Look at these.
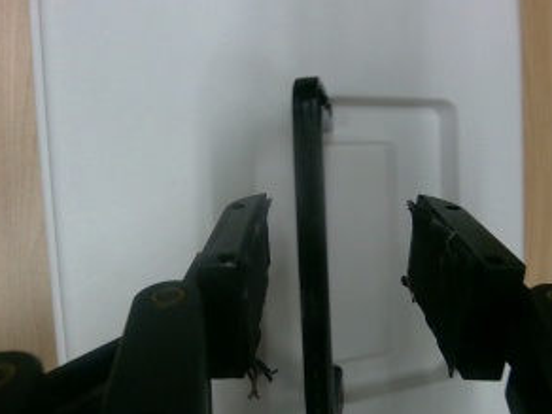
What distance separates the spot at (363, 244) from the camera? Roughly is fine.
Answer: 6 inches
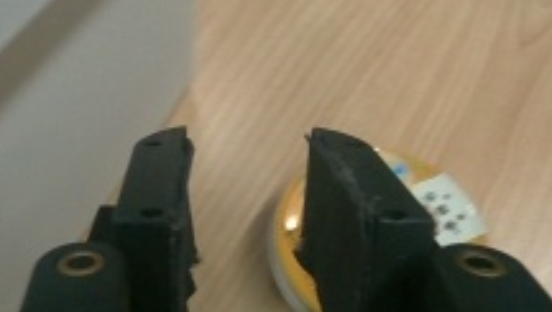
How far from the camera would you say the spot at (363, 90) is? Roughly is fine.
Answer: 10 inches
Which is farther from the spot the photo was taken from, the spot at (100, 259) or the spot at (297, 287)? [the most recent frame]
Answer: The spot at (297, 287)
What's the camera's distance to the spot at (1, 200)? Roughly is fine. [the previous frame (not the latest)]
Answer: 10 inches
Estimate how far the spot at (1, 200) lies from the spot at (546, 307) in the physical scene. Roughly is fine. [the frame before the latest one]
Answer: 11 inches
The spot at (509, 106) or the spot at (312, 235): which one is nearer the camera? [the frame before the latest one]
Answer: The spot at (312, 235)
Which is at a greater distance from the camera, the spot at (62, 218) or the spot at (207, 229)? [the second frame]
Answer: The spot at (207, 229)
